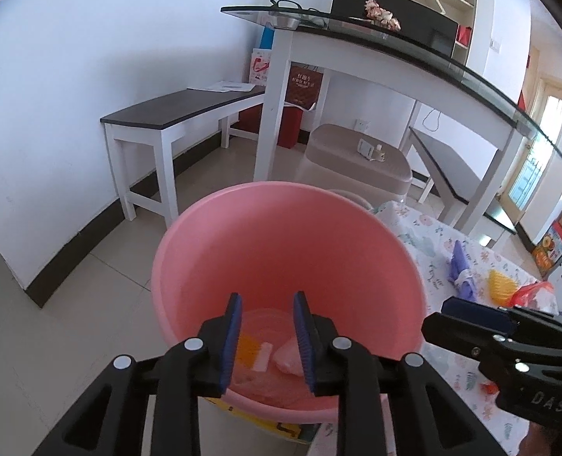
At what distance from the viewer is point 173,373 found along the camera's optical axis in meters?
0.06

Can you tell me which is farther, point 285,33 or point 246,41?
point 246,41

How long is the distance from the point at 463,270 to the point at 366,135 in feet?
1.80

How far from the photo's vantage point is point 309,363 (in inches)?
2.91

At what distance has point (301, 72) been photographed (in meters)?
1.31

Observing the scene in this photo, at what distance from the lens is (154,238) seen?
2.705ft

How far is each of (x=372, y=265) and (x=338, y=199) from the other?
7.9cm

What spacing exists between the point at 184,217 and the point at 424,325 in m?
0.19

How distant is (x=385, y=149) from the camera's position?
1.981 ft

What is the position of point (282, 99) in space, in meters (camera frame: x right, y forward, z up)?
(0.006, 0.512, 0.305)

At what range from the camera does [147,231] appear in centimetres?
84.0

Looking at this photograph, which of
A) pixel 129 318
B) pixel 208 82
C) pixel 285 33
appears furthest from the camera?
pixel 208 82

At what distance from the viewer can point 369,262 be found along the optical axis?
23.9 centimetres

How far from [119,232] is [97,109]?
0.49 meters

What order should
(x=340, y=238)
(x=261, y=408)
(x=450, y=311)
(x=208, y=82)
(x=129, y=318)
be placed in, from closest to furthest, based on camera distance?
(x=261, y=408) → (x=450, y=311) → (x=340, y=238) → (x=129, y=318) → (x=208, y=82)

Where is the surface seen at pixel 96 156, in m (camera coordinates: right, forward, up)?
(-0.633, 0.622, 0.260)

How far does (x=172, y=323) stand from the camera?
0.13 metres

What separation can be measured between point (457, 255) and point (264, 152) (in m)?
0.49

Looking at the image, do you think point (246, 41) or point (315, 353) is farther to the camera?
point (246, 41)

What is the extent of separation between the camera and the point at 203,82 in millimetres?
1053

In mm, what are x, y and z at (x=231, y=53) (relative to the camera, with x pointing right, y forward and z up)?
(-277, 1144, 1057)

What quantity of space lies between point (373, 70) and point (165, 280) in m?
0.53

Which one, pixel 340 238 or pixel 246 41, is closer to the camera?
pixel 340 238
